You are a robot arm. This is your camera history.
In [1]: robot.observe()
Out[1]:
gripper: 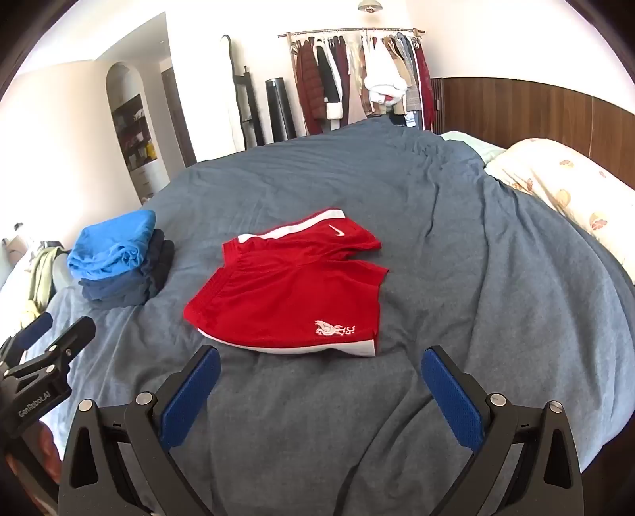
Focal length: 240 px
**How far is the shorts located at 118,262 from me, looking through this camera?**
14.3 inches.

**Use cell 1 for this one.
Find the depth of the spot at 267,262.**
16.6 inches.

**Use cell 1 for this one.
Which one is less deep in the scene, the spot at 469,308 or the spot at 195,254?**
The spot at 469,308.

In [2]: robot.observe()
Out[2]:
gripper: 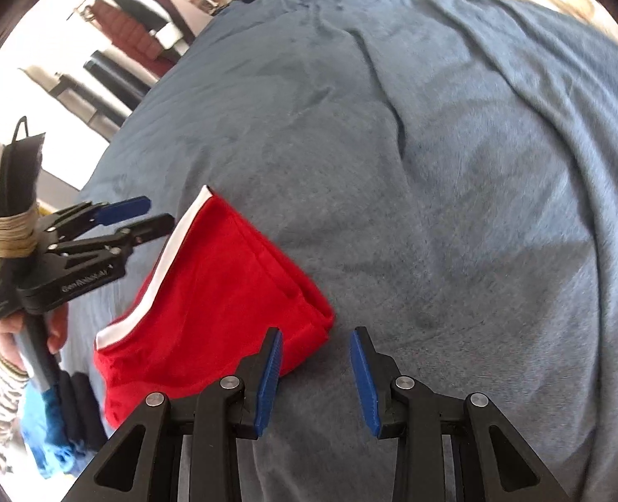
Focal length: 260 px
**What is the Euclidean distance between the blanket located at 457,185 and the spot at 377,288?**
3.2 inches.

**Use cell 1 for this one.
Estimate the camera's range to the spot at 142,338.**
11.9 inches.

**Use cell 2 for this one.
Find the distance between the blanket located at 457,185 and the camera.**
5.3 inches.

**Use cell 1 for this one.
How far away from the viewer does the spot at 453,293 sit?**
11.9 inches.

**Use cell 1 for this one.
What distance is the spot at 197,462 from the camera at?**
6.5 inches.

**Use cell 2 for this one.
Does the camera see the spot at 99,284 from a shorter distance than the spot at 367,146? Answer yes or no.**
Yes.

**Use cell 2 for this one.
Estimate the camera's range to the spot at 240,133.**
10.9 inches.

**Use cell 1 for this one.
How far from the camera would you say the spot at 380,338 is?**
10.9 inches.

